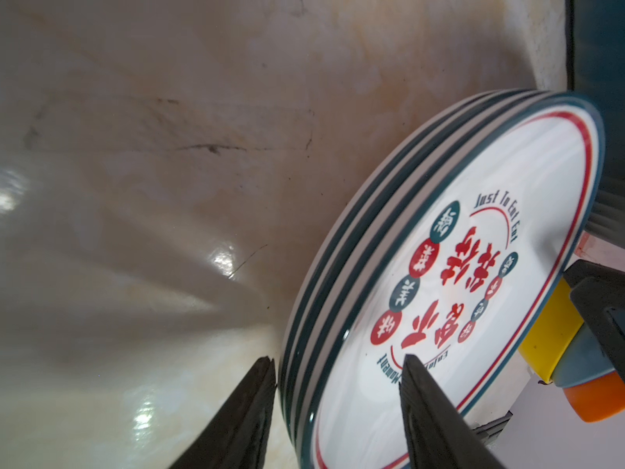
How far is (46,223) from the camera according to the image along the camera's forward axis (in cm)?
6.8

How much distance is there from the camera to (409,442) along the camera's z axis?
8.5 centimetres

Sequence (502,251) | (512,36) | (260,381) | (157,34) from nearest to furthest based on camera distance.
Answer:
1. (157,34)
2. (260,381)
3. (512,36)
4. (502,251)

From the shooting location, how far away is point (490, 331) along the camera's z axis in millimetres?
180

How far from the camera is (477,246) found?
128 mm

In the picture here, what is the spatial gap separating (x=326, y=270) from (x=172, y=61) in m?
0.062

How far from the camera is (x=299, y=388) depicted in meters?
0.077

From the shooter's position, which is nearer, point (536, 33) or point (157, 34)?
point (157, 34)

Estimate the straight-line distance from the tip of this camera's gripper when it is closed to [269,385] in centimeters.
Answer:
2.2

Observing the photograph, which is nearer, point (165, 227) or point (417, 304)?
point (165, 227)

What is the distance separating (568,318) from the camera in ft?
0.721

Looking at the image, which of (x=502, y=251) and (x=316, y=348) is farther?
(x=502, y=251)

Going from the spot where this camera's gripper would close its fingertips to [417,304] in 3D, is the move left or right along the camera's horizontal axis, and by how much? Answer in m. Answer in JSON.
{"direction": "right", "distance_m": 0.044}

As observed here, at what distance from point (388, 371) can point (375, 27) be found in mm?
139

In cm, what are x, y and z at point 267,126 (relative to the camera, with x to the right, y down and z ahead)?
(-1.3, -3.1, 8.1)

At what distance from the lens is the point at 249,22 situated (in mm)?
68

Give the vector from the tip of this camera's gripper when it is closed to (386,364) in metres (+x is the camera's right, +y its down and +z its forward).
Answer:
(0.030, 0.012, 0.033)

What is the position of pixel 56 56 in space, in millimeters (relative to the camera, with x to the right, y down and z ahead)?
(-52, -34, 57)

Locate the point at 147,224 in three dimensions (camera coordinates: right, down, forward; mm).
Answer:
(-46, -3, 78)

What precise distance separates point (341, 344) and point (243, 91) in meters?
0.070

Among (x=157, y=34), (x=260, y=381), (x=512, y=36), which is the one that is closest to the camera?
(x=157, y=34)

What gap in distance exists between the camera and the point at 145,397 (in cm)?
10.3

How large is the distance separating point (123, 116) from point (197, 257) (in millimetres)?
42

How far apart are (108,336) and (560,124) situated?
17.1 centimetres

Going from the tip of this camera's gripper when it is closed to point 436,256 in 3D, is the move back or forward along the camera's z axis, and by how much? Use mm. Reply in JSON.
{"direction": "forward", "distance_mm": 18}

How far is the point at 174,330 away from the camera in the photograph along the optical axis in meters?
0.097

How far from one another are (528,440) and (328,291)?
0.889m
